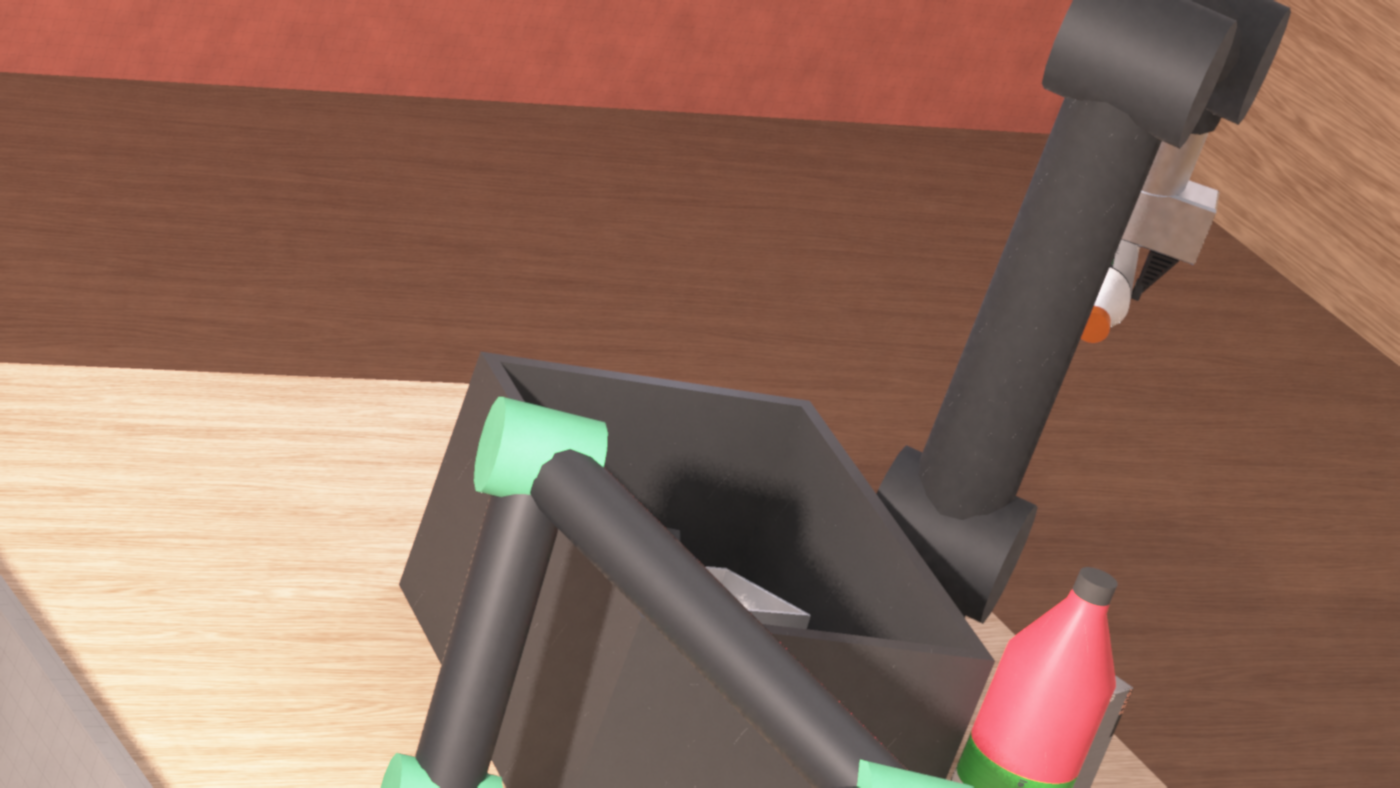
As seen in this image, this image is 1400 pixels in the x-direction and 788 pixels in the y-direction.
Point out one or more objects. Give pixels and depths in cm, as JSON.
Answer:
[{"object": "bottle", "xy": [1046, 696], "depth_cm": 335.5}]

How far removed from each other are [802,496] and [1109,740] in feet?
1.073

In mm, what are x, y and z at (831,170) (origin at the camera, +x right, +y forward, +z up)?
(195, 6667, 332)

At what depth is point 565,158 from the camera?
6.350 meters

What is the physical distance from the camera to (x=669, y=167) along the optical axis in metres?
6.455

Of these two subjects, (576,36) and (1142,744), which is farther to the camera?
(576,36)

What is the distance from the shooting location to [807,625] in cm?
363.7

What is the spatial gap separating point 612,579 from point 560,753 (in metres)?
0.322

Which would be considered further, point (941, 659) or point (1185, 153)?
point (1185, 153)

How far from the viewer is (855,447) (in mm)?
5787

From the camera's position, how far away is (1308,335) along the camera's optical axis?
22.055ft

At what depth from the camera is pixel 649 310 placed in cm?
596.2

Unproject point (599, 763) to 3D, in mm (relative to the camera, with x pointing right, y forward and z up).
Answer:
(-74, 3311, -273)

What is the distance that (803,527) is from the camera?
3.666 meters

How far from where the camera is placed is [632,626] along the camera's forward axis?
3.268 m

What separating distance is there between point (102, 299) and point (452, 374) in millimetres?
449

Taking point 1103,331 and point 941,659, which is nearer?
point 941,659

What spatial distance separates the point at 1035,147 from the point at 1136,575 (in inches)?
58.25
